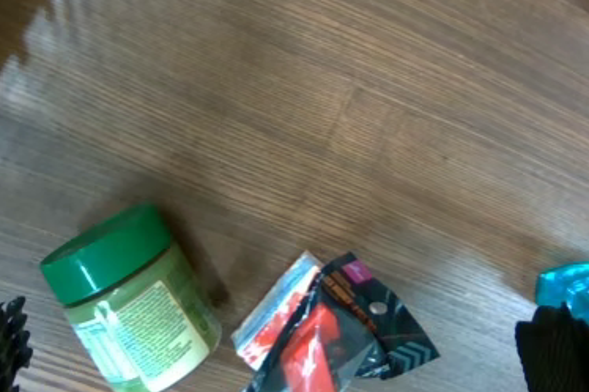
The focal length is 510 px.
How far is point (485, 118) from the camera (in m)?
0.342
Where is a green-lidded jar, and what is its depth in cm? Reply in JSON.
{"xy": [118, 273], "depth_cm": 24.2}
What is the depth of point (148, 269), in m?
0.249
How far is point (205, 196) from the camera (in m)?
0.312
